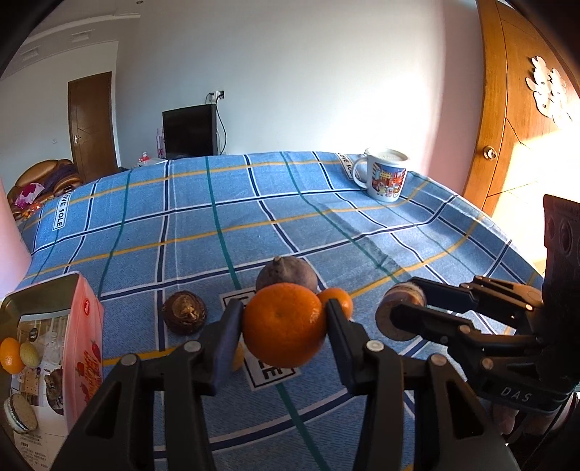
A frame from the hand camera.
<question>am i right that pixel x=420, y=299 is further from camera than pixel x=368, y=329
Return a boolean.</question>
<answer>False</answer>
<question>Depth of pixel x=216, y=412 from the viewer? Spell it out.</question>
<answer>Eleven centimetres.</answer>
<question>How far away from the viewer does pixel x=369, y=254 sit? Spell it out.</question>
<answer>Twenty-six centimetres.</answer>
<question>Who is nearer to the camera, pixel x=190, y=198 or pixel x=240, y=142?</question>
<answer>Pixel x=190, y=198.</answer>
